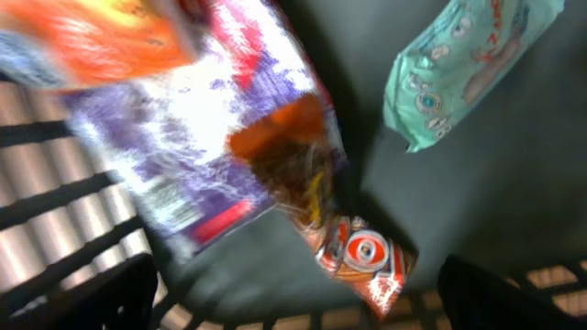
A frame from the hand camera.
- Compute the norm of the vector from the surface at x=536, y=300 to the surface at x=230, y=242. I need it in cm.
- 18.5 cm
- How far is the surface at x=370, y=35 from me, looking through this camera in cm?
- 18.6 cm
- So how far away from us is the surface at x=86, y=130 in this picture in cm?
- 15.1 cm
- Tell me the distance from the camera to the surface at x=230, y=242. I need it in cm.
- 21.8 cm
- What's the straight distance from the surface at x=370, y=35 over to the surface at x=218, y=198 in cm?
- 13.5 cm
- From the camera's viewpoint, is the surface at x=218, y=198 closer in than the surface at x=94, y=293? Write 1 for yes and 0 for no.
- 0
